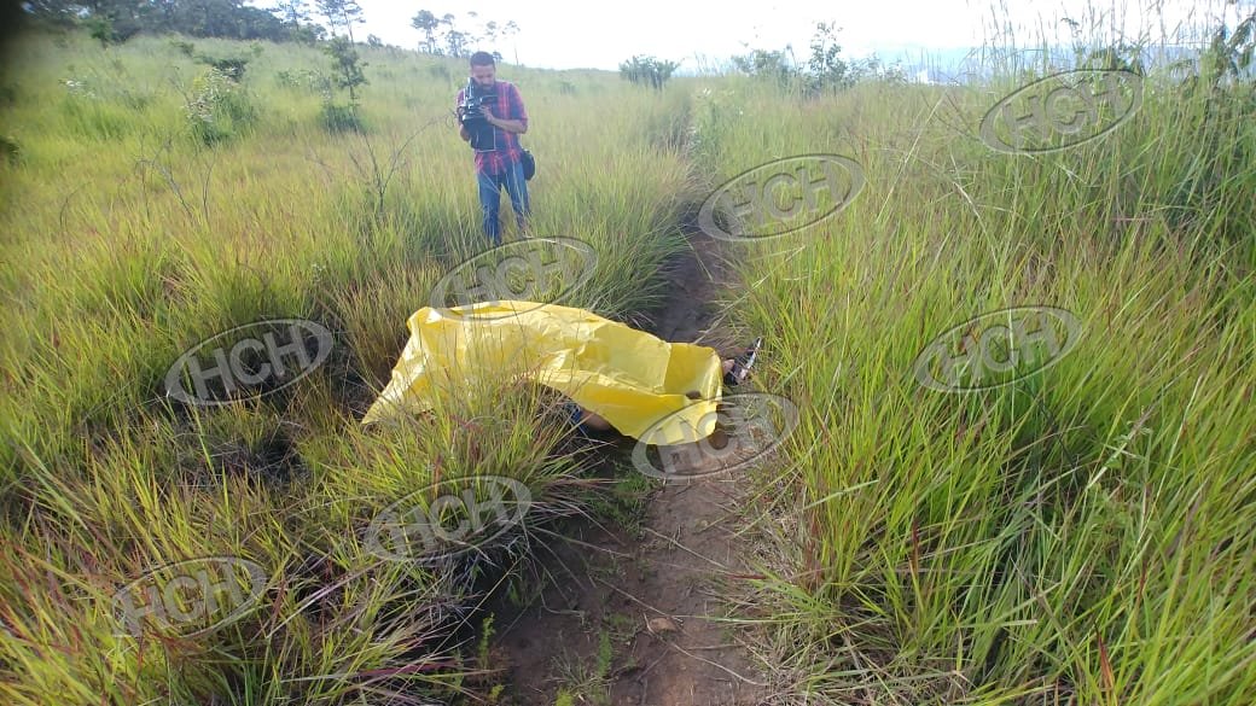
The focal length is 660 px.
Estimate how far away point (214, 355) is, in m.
3.46
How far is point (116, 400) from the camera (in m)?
3.06
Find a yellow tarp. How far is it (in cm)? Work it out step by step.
Location: (560, 366)
Opposite edges: (407, 345), (719, 389)
Apparent size = √((719 − 407)² + (389 − 345)²) = 315 px
Real size ≈ 164.3 cm
Distance = focal length × real size ÷ apparent size = 660 × 164.3 ÷ 315 = 344.2 cm
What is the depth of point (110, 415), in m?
3.04
